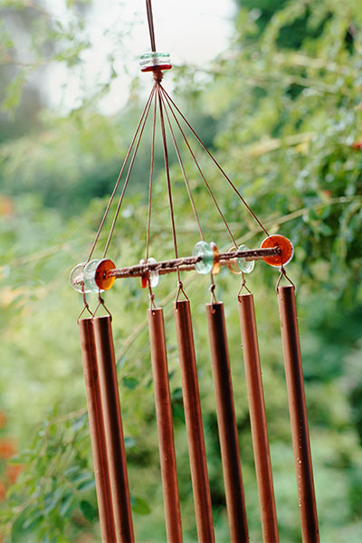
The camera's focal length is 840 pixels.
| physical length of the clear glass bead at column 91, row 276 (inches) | 1.1 |
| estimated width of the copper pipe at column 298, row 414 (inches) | 0.5 |
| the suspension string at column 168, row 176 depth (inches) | 31.3 |
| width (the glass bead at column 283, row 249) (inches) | 1.2 |
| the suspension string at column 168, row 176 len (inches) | 7.4 |
